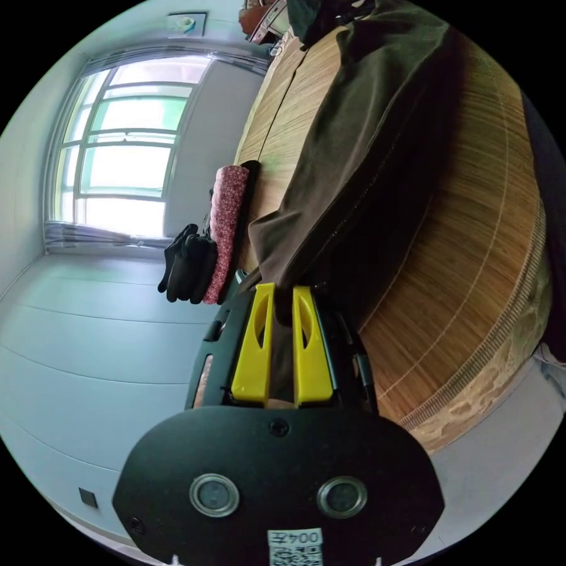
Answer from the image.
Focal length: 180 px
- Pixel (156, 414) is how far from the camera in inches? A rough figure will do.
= 25
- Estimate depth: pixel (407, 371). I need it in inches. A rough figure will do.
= 5
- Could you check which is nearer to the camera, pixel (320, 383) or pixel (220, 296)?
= pixel (320, 383)
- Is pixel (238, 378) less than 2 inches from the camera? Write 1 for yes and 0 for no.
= 0
